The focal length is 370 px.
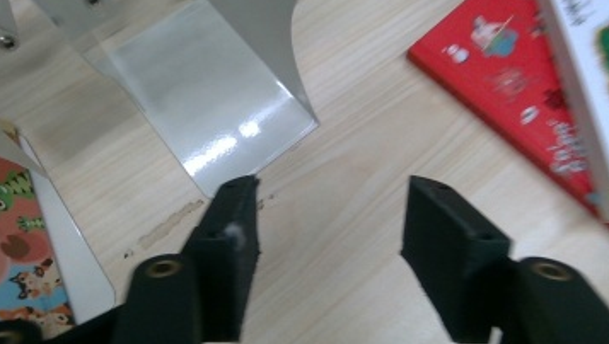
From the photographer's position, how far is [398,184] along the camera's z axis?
229 millimetres

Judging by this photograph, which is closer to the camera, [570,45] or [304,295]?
[304,295]

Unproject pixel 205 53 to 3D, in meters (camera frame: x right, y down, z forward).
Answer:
(-0.069, -0.082, 0.256)

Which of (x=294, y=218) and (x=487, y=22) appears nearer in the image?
(x=294, y=218)

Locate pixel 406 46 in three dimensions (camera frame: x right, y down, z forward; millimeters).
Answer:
(71, -87, 260)

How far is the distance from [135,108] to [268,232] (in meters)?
0.123

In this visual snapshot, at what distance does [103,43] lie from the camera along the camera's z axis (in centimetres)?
26.0

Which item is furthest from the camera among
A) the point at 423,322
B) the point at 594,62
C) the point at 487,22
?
the point at 487,22

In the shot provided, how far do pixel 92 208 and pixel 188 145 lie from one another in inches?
2.73

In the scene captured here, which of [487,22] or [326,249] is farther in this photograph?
[487,22]

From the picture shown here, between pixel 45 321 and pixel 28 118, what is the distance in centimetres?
13.6

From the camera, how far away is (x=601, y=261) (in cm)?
21.4

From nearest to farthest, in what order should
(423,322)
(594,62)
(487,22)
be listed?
(423,322) → (594,62) → (487,22)

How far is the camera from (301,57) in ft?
0.843

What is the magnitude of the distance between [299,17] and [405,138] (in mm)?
116

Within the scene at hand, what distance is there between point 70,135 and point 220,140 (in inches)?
3.92

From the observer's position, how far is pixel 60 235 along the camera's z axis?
217 millimetres

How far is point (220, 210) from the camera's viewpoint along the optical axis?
85 millimetres

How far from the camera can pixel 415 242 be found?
9.8 cm

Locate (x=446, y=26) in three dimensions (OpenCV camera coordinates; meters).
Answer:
(0.096, -0.098, 0.252)

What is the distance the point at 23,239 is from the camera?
19.8cm

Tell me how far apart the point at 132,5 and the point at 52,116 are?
98mm

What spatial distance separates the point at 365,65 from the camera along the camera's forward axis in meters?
0.255
